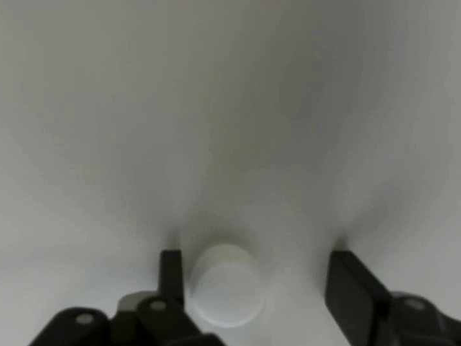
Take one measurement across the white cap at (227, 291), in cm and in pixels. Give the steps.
Physical size ≈ 3.0 cm
Edges: (227, 243), (227, 327)
Apparent size = 327 - 243 = 84 px
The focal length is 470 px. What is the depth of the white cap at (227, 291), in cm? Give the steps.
Depth = focal length × physical size / apparent size = 470 × 3.0 / 84 = 16.8 cm
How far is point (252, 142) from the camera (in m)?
0.153
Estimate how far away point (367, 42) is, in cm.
14.2
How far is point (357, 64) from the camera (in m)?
0.144
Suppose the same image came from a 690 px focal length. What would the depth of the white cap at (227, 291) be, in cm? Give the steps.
Depth = focal length × physical size / apparent size = 690 × 3.0 / 84 = 24.6 cm
